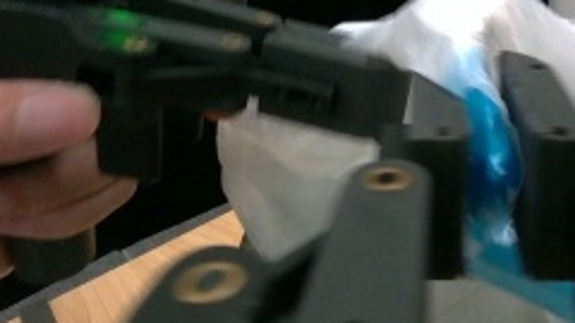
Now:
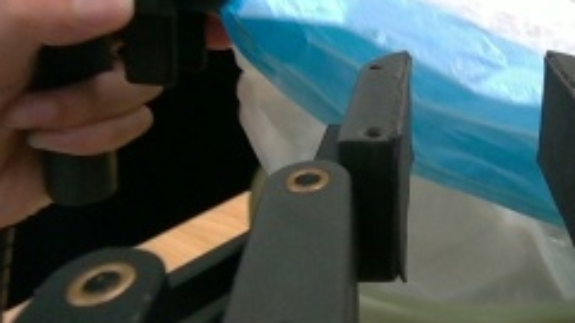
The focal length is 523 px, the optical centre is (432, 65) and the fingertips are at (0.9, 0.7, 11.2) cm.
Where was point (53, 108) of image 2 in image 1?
[7, 199]
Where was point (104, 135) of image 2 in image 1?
[76, 216]
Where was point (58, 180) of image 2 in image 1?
[22, 259]
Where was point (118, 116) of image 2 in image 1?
[91, 195]
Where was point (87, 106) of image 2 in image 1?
[50, 192]
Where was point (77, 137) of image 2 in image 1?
[42, 223]
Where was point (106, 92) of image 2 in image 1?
[72, 174]
